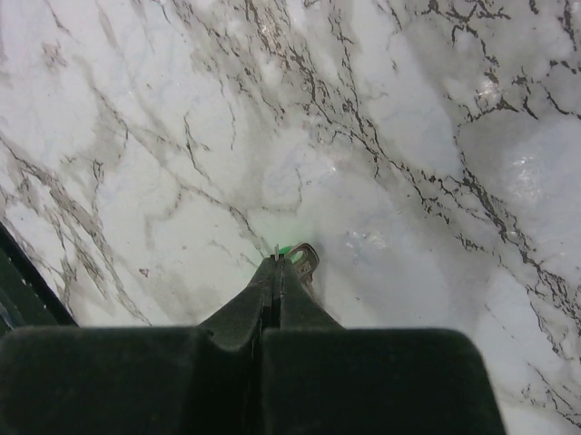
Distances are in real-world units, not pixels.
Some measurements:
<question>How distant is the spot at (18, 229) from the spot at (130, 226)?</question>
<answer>11.2 cm</answer>
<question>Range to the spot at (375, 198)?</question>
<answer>15.4 cm</answer>
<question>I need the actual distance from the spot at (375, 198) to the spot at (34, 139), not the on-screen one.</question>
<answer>20.4 cm</answer>
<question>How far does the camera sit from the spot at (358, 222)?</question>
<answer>16.2 cm</answer>
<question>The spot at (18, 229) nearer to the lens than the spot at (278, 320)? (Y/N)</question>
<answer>N</answer>
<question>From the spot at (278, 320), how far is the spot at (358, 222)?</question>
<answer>8.7 cm</answer>
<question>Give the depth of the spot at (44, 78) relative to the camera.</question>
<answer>19.1 cm</answer>
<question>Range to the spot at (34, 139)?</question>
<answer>21.3 cm</answer>
